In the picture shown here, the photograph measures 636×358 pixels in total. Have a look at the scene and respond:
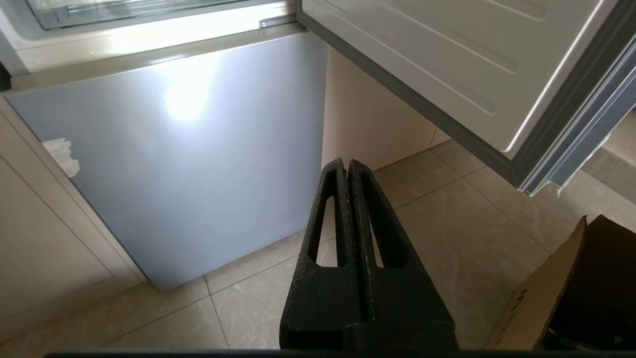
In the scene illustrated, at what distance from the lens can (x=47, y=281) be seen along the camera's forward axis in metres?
0.913

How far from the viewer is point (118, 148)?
0.681 metres

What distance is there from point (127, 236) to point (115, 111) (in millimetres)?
378

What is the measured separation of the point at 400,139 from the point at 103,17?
111.8 cm

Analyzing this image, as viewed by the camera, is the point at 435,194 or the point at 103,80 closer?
the point at 103,80

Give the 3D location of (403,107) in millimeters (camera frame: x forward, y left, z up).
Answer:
(1254, -327, 281)

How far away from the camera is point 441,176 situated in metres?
1.473

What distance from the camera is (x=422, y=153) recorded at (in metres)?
1.559

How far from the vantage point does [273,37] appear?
0.715 m

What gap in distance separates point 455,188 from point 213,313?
1112 millimetres

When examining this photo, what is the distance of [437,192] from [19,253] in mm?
1433

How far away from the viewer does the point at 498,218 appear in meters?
1.339

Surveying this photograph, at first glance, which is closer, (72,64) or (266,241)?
(72,64)

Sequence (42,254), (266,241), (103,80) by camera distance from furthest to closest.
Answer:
(266,241)
(42,254)
(103,80)

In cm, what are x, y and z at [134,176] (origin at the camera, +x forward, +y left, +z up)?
(74.2, 43.1, 0.7)

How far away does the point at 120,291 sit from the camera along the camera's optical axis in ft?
3.604

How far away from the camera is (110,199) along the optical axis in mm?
750
